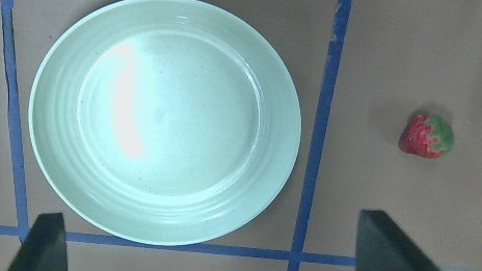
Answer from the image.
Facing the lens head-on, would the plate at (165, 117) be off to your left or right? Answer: Right
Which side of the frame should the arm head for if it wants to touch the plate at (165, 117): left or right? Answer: Left
